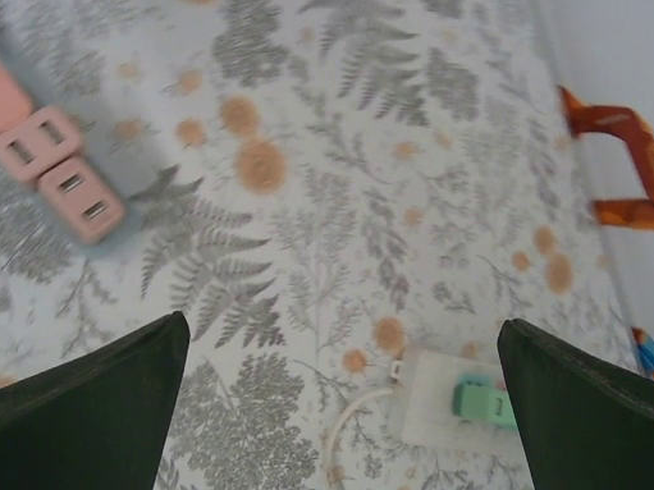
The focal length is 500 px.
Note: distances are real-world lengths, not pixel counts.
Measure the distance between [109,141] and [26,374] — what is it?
16.3 centimetres

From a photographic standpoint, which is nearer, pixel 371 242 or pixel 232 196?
pixel 232 196

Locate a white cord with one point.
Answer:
[329, 454]

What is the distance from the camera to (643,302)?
562 millimetres

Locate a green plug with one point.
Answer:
(483, 402)

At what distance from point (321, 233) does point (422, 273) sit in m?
0.103

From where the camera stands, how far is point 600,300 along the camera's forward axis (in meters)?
0.539

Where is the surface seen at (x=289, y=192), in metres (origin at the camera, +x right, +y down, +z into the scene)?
(-0.029, -0.041, 0.402)

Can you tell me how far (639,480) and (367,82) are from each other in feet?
1.312

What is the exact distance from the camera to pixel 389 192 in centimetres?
43.8

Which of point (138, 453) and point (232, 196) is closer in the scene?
point (138, 453)

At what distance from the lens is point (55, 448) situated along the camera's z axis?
8.4 cm

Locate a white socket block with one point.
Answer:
(442, 399)

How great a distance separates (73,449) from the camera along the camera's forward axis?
0.089 meters

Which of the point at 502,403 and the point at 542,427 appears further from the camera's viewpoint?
the point at 502,403

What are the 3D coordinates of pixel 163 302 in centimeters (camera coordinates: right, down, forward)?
(-11.6, 4.1, 36.2)

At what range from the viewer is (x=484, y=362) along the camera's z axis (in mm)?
437

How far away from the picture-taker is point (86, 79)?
0.348 m

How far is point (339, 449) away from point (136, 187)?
0.260 metres

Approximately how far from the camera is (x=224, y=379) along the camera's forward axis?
1.235 ft
